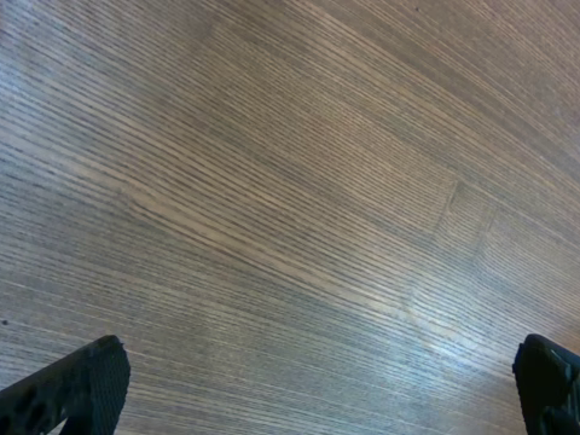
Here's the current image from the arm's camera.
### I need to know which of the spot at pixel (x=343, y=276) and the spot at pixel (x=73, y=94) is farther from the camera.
the spot at pixel (x=343, y=276)

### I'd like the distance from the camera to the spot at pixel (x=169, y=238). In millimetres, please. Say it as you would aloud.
one hundred eighty-six millimetres

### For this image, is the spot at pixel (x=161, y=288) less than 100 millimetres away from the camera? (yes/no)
no

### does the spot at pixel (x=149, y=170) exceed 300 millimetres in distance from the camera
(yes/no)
no

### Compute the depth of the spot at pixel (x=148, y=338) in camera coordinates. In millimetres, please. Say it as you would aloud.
one hundred eighty-four millimetres

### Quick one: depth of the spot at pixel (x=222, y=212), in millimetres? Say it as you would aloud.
one hundred ninety-three millimetres

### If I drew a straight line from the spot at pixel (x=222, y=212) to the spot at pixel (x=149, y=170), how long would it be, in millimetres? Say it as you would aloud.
thirty-eight millimetres

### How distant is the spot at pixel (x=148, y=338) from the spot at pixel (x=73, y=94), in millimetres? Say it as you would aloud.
one hundred eleven millimetres

